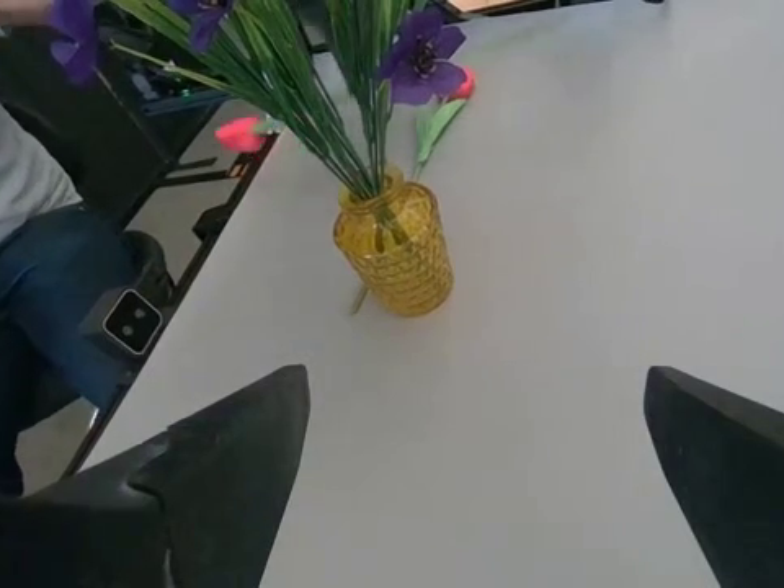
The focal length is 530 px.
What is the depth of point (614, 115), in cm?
47.0
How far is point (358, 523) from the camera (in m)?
0.30
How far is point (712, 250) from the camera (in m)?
0.35
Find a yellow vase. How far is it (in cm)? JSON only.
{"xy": [391, 244], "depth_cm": 33.7}
